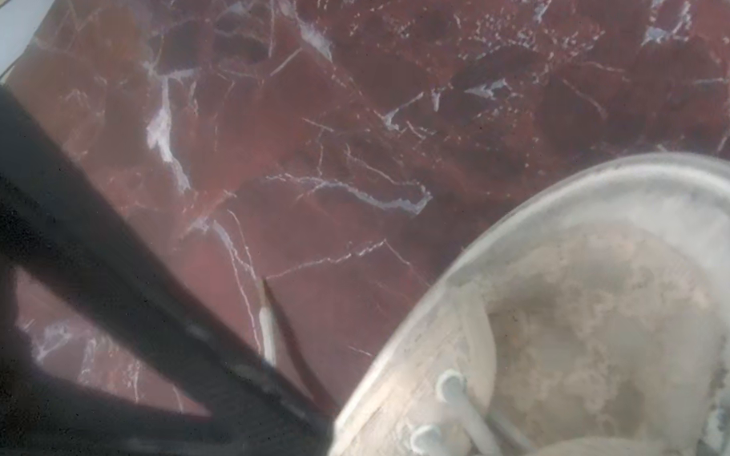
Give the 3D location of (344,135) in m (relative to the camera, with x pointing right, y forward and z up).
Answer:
(-0.010, 0.261, 0.039)

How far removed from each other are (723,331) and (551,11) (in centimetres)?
15.0

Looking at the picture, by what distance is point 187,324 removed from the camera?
79mm

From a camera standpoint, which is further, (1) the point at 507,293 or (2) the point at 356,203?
(2) the point at 356,203

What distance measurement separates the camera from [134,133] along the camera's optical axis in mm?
348

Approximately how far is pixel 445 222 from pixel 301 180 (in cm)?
8.0

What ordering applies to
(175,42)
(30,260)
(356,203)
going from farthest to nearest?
(175,42) > (356,203) > (30,260)

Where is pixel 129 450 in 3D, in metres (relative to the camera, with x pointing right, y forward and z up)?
(-0.041, 0.089, -0.036)

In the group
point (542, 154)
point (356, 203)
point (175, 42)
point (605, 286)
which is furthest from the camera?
point (175, 42)

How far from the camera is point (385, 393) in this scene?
0.509ft

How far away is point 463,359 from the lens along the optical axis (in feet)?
0.480

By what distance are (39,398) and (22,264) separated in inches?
1.34

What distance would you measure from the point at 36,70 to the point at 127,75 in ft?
0.426

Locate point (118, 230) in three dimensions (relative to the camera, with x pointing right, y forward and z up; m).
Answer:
(-0.038, 0.082, -0.001)

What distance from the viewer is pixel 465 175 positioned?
0.223 metres

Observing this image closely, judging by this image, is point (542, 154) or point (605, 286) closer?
point (605, 286)

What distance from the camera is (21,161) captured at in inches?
3.07

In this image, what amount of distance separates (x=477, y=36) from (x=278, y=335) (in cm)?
14.8

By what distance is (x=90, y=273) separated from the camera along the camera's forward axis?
3.00 inches

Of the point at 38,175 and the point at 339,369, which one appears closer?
the point at 38,175

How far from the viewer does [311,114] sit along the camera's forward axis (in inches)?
10.89

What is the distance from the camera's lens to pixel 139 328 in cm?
7.8
